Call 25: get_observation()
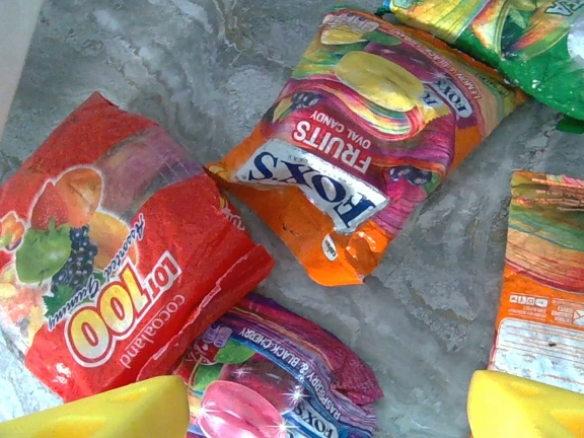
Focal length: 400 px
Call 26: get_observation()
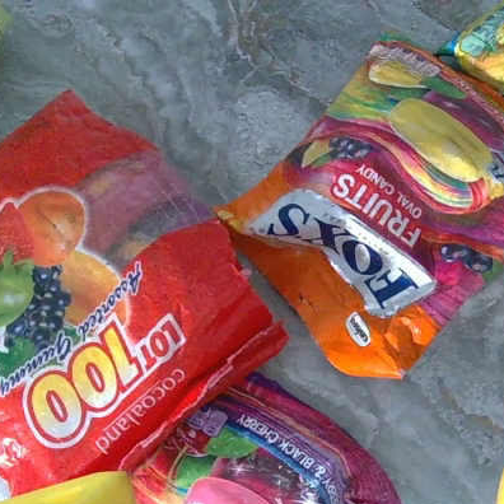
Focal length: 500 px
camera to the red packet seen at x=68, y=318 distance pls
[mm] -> 204
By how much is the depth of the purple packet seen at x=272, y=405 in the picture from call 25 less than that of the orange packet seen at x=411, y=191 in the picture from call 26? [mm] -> 33
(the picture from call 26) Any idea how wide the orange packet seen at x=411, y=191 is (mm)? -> 145
